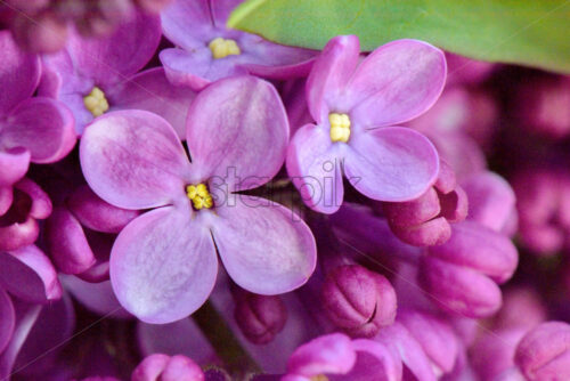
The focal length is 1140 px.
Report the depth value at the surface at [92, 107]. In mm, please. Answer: Roughly 86mm
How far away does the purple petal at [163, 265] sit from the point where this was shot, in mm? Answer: Roughly 84mm
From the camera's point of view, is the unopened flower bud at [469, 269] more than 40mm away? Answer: Yep
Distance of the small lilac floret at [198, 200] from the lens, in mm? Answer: Roughly 88mm
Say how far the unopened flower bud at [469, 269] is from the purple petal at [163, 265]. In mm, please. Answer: Roughly 24mm
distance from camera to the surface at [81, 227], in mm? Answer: Roughly 82mm
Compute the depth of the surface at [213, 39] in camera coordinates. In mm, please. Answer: Roughly 91mm
